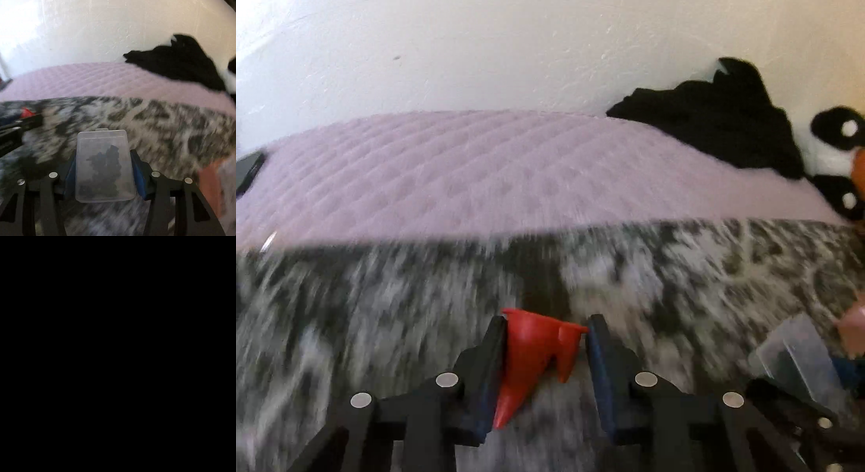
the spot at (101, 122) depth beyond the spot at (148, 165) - 0.066 m
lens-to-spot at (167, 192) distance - 0.057 m
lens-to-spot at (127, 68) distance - 0.288 m
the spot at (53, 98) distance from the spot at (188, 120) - 0.248 m
